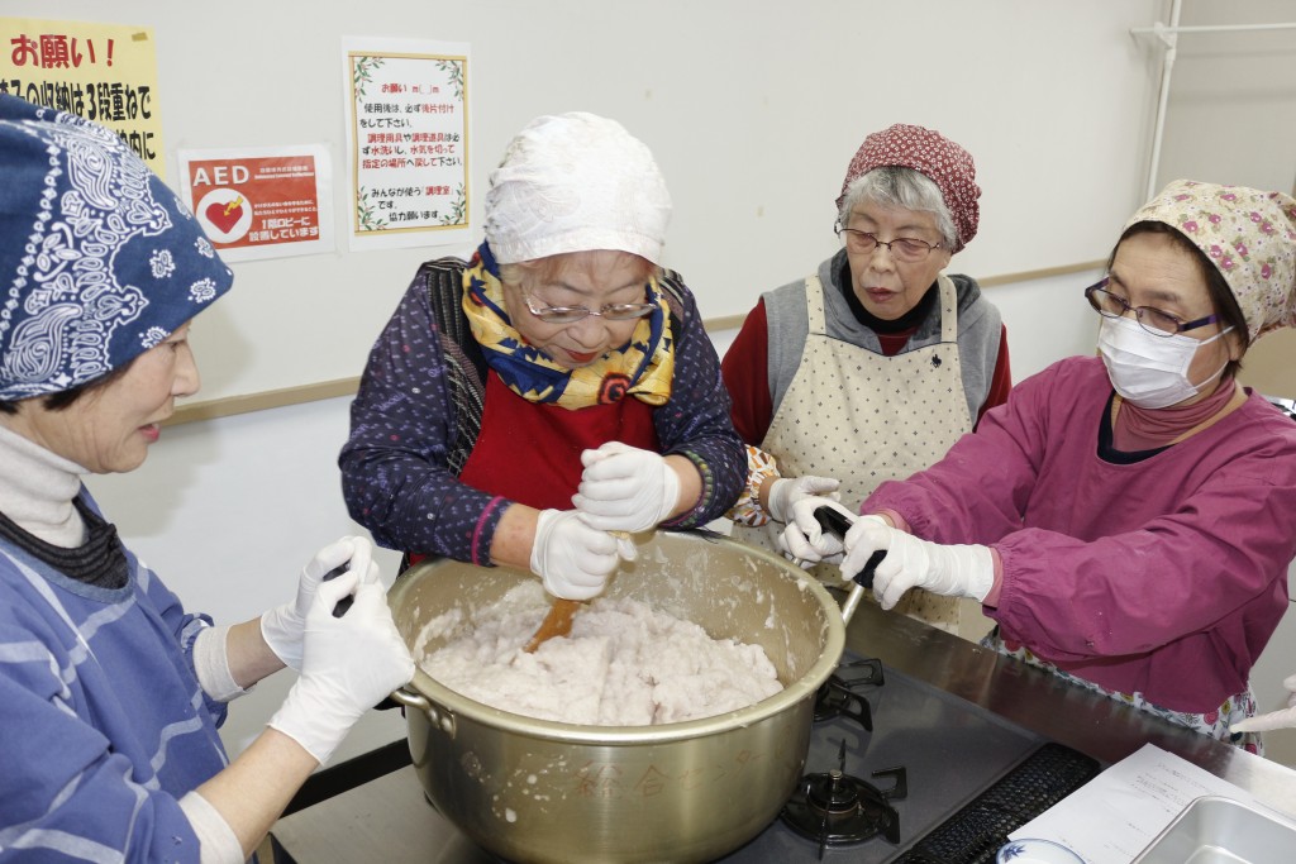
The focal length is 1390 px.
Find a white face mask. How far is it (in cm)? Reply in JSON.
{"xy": [1149, 363], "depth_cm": 160.2}
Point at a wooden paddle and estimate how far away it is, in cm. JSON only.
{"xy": [560, 614], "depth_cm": 160.0}
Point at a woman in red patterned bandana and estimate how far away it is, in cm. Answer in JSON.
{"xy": [871, 349], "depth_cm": 213.9}
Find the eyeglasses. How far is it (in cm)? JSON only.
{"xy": [586, 311], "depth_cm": 155.4}
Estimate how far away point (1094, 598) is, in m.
1.513
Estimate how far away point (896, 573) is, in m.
1.531
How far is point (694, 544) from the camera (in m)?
1.626
